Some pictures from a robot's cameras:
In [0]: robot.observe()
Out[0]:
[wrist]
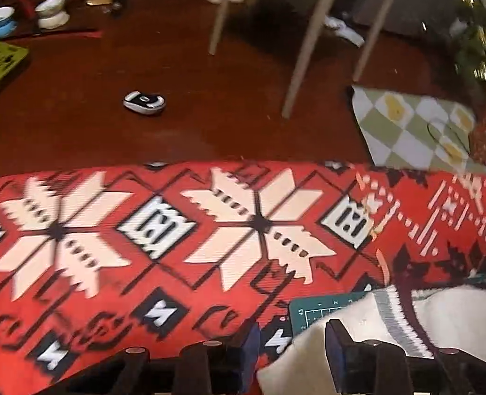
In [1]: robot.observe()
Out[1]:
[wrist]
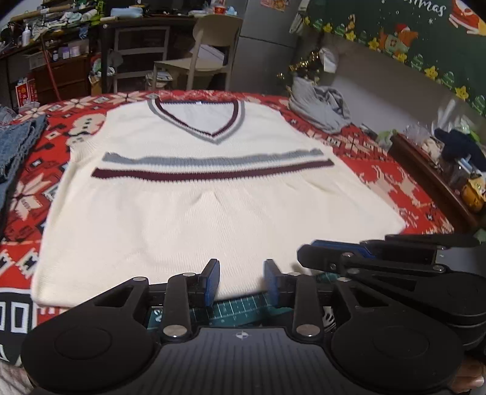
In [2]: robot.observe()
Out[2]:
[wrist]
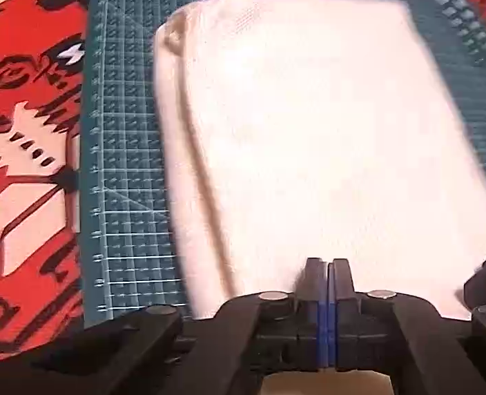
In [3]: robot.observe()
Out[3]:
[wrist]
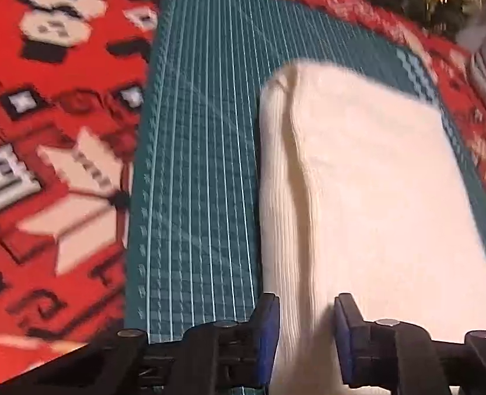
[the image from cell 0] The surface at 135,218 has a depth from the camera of 20.9 cm.
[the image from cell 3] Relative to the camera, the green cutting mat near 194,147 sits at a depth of 24.2 cm.
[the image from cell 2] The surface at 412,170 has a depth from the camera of 20.0 cm.
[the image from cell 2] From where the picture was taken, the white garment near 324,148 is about 19.3 cm away.
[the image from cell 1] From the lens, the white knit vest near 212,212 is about 22.1 cm away.
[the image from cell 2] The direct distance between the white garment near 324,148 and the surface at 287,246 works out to 4.6 cm.
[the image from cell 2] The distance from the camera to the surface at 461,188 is 20.2 cm.
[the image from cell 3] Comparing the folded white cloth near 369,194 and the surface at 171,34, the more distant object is the surface at 171,34.
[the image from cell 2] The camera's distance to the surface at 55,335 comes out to 17.4 cm.
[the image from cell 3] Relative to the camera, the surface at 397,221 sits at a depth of 20.1 cm.
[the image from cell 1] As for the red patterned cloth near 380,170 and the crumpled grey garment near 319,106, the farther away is the crumpled grey garment.
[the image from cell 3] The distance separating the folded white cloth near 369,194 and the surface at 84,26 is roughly 21.7 cm.
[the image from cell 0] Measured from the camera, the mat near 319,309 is 19.6 cm away.
